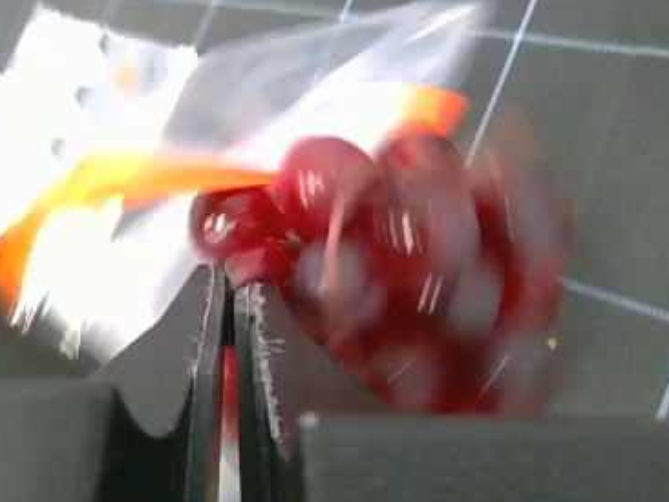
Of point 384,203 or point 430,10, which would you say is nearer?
point 384,203

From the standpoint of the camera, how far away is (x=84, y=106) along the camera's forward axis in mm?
492

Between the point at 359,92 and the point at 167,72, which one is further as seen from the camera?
the point at 167,72

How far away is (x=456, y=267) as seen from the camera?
16.1 centimetres

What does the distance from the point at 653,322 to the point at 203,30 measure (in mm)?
314

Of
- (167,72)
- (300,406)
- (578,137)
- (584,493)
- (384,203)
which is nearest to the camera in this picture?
(584,493)

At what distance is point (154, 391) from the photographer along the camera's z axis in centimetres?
8.0

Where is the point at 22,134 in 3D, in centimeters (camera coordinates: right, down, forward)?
(-23.4, -8.7, 51.0)

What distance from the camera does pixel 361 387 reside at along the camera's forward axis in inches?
3.47

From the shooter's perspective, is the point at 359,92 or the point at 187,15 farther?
the point at 187,15

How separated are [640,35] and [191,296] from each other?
27.7cm

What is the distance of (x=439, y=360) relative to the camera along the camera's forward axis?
6.47 inches

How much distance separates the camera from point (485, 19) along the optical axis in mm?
361

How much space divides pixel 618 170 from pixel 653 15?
0.239ft

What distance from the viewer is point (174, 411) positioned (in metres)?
0.075

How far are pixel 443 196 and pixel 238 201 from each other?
46 millimetres

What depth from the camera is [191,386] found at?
0.085 meters

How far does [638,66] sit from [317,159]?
0.231m

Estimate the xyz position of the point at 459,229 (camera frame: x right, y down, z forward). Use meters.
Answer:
(0.027, -0.005, 0.161)

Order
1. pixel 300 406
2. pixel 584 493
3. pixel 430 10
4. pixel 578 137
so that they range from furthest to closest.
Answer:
1. pixel 430 10
2. pixel 578 137
3. pixel 300 406
4. pixel 584 493

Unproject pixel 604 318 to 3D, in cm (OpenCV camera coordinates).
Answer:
(10.6, 2.6, 30.3)

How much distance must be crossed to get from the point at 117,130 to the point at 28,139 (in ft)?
0.291

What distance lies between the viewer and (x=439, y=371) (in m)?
0.165
